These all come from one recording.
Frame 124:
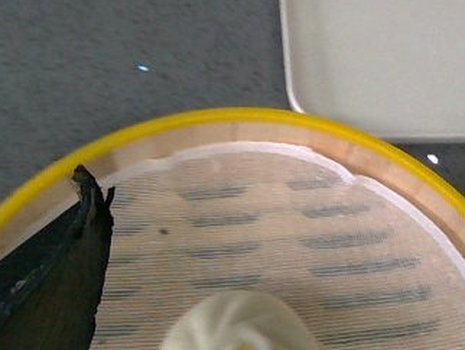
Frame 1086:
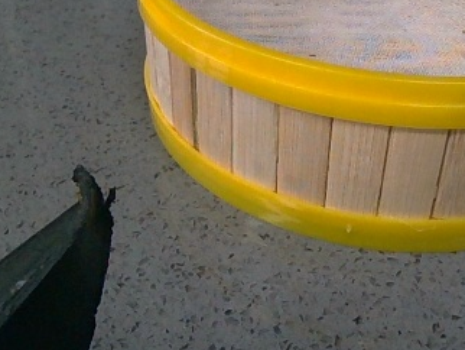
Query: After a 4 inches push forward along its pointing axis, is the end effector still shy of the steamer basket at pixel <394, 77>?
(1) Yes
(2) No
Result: 2
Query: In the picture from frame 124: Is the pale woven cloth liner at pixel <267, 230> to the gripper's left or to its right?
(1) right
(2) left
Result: 2
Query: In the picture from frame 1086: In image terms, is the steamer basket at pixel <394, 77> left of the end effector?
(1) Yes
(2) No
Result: 2
